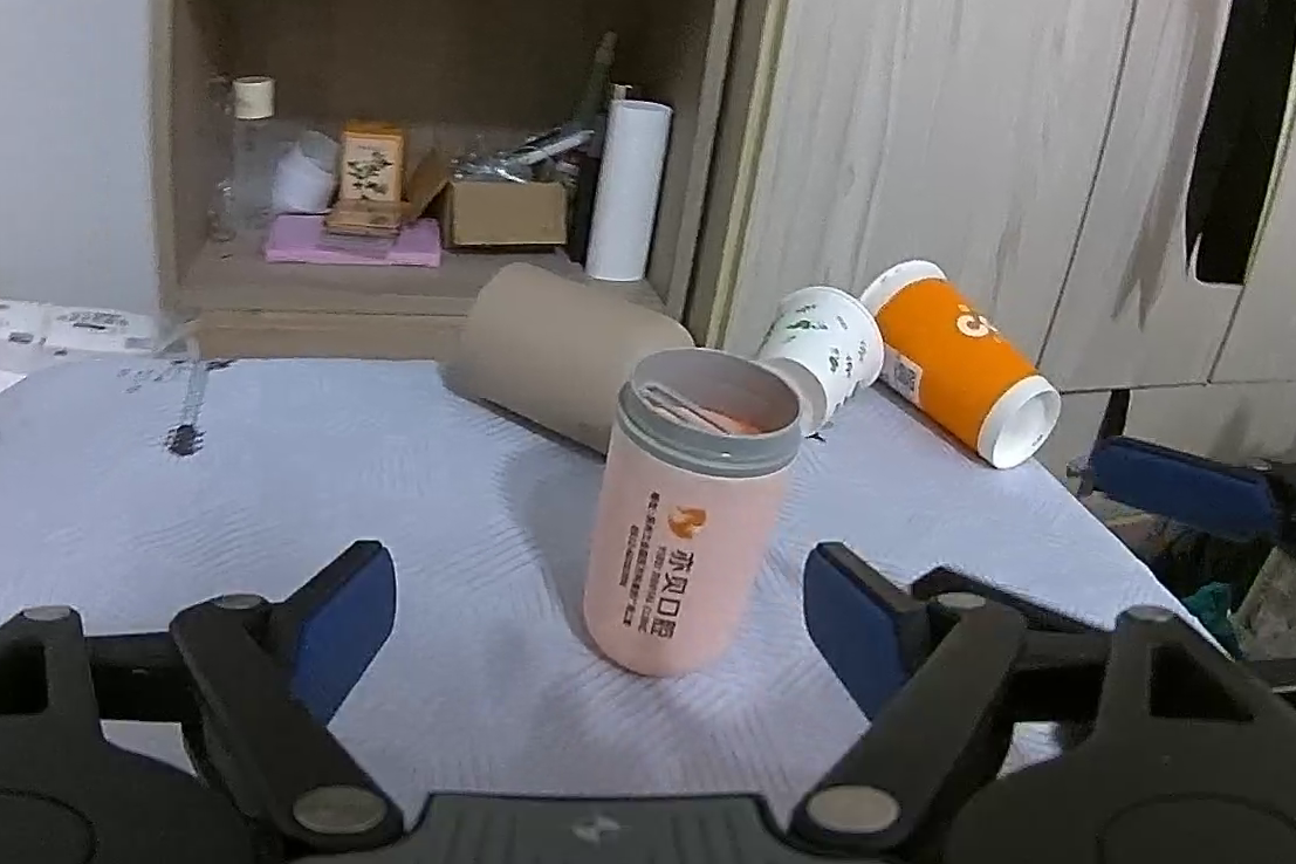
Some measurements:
Considering the gripper fingers open to 90 millimetres, is the pink cup at <706, 436> narrow enough to fit between them? Yes or no?
Yes
Across the image, toward the orange paper cup at <966, 377>, which way does the pink cup at <706, 436> need to go? Left or right?
Right
To end up at the orange paper cup at <966, 377>, does the pink cup at <706, 436> have to move farther from the camera or closer to it?
Farther
